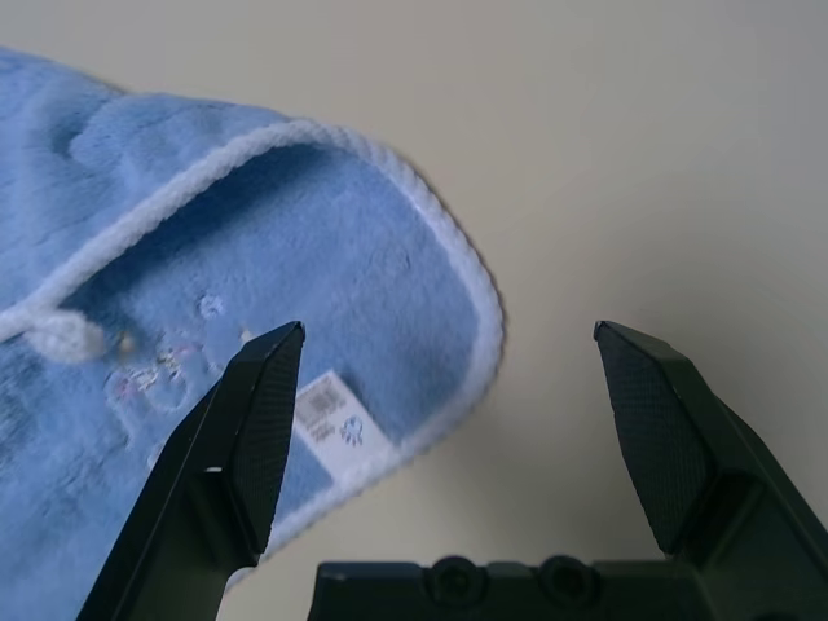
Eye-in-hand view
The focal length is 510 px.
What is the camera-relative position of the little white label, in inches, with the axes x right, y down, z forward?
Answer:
(-1.0, 1.5, 7.0)
